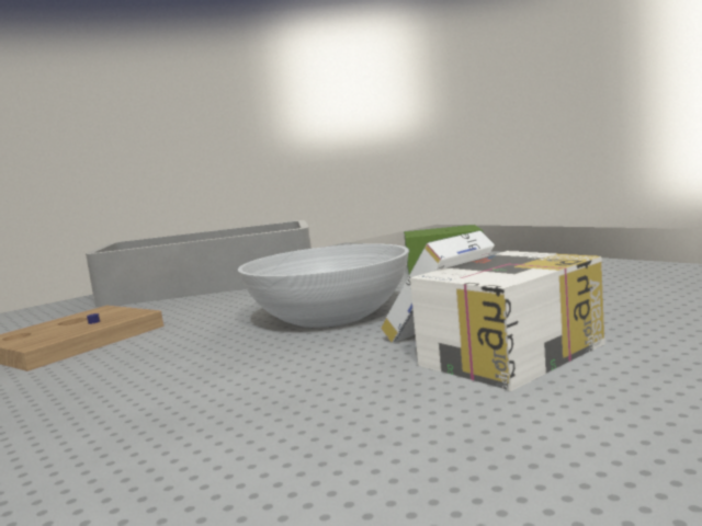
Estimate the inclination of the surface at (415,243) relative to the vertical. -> Around 0°
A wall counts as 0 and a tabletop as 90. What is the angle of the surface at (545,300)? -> Around 0°
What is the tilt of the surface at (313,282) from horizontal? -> Around 77°
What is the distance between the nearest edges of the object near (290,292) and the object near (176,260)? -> Around 4 in
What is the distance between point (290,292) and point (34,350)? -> Around 7 in
